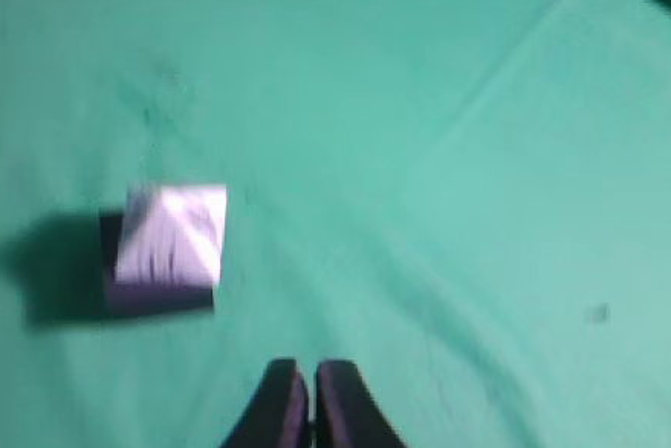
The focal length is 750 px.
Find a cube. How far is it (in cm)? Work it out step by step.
Position in the image: (158, 295)
Edge pixels: (103, 253), (222, 247)
Apparent size = sqrt((222 - 103)^2 + (253 - 247)^2) = 119 px
Actual size ≈ 6.9 cm
Distance = focal length * actual size / apparent size = 750 * 6.9 / 119 = 43.5 cm
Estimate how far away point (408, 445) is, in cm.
46.3
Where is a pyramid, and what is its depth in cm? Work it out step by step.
Position in the image: (173, 237)
Edge pixels: (121, 231), (222, 237)
Apparent size = sqrt((222 - 121)^2 + (237 - 231)^2) = 101 px
Actual size ≈ 5.6 cm
Distance = focal length * actual size / apparent size = 750 * 5.6 / 101 = 41.6 cm
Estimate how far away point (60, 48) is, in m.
0.558
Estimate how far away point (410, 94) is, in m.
0.564
